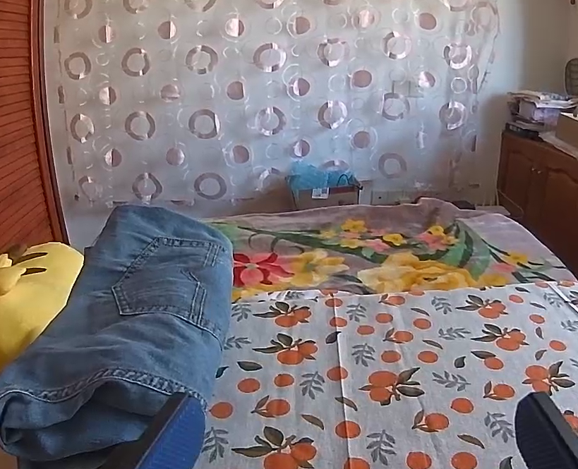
- depth order the yellow plush toy at (10, 306) vs the spot at pixel (255, 429) - farther: The yellow plush toy at (10, 306).
- viewer distance to the patterned curtain at (264, 73): 198cm.
- closer one (the folded jeans at (123, 341), the spot at pixel (363, 123)): The folded jeans at (123, 341).
- the yellow plush toy at (10, 306) distance from the patterned curtain at (264, 73): 164cm.
- distance from camera to the spot at pixel (226, 377): 39cm.
- the spot at pixel (522, 45) distance from lens: 197cm.
- the spot at pixel (524, 65) depth: 200cm.
